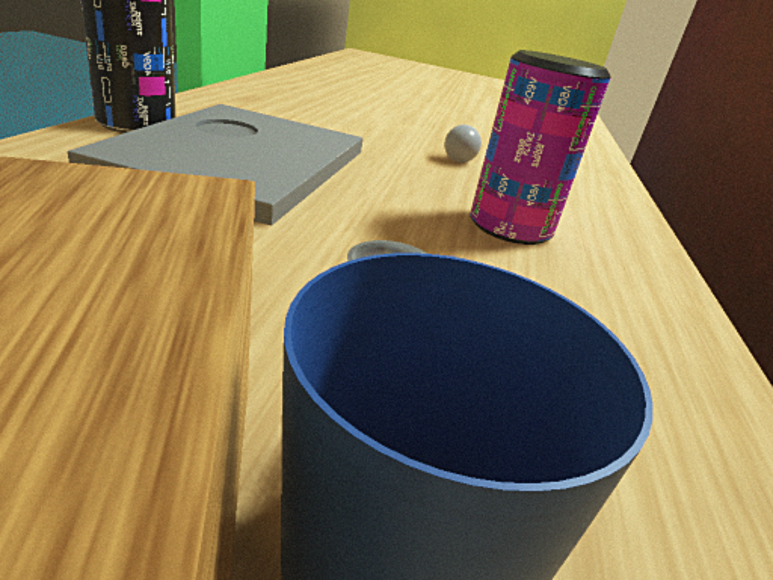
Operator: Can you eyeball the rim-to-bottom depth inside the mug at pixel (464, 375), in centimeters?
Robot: 7.8 cm.
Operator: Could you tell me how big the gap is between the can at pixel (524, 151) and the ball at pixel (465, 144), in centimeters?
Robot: 10.5 cm.
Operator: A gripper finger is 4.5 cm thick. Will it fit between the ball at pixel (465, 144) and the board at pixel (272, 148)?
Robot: Yes.
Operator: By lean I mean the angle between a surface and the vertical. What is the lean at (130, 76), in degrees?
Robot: 0 degrees.
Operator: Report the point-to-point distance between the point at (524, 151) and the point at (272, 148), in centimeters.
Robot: 20.4 cm.
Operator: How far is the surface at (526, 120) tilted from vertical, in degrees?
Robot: 0 degrees.
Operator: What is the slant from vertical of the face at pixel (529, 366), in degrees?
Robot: 3 degrees.
